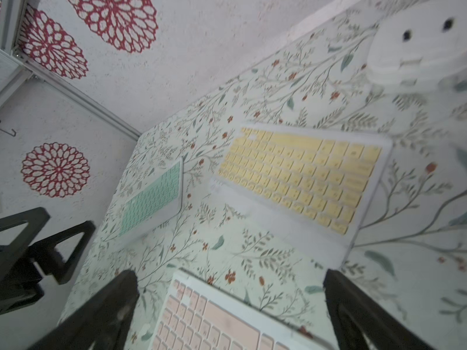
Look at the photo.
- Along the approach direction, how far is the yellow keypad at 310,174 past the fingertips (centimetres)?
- 16.8 cm ahead.
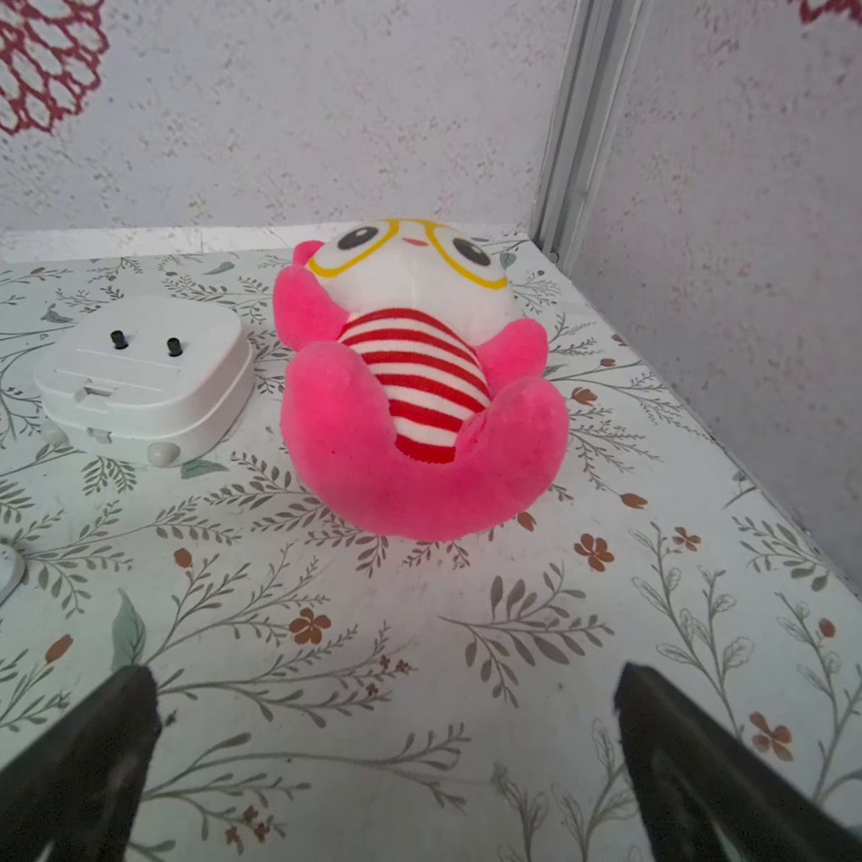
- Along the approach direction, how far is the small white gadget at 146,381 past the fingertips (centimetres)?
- 15.0 cm ahead.
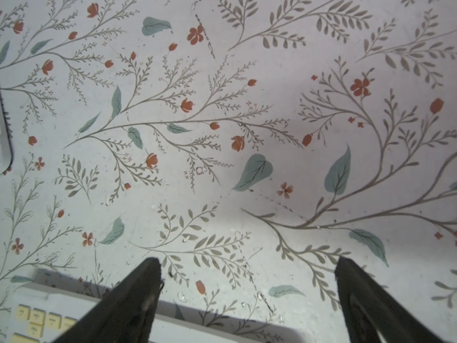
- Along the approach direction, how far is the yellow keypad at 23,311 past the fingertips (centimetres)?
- 3.8 cm ahead.
